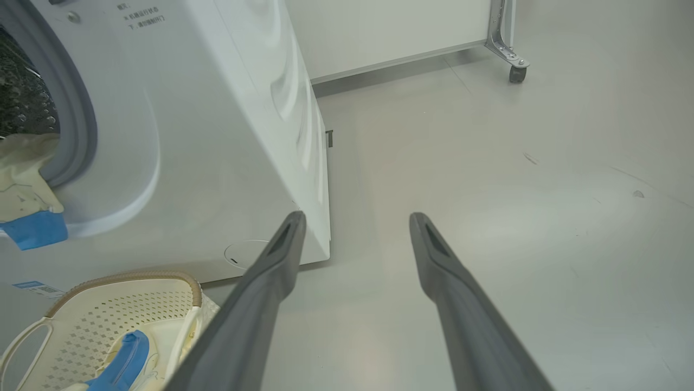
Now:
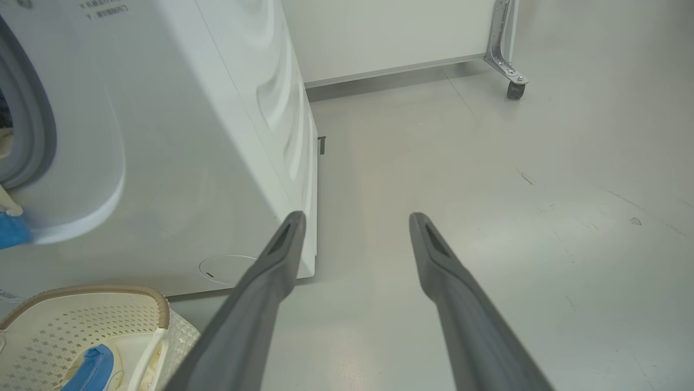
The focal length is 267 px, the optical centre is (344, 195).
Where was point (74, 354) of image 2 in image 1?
[112, 340]
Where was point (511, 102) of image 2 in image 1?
[513, 87]
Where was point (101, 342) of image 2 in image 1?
[136, 328]
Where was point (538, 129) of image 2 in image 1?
[541, 111]
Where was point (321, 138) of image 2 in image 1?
[328, 131]
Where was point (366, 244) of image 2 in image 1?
[376, 228]
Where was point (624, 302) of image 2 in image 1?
[628, 271]
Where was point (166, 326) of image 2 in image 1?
[199, 304]
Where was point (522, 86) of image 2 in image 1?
[524, 69]
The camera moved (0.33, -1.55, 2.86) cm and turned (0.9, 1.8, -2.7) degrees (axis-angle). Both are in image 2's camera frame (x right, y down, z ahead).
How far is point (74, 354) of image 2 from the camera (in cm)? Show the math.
Match in image 1: (112, 340)
Lens distortion: too large to triangulate
Depth by eye: about 41.8 cm
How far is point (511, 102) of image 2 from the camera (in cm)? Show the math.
Match in image 1: (513, 87)
Lens distortion: small
Corrected for the turn = (513, 87) rotated by (-0.9, -1.8, 2.7) degrees = (505, 102)
Parallax in x = 505 - 511 = -6 px, too small to triangulate
Depth by eye: about 78.2 cm
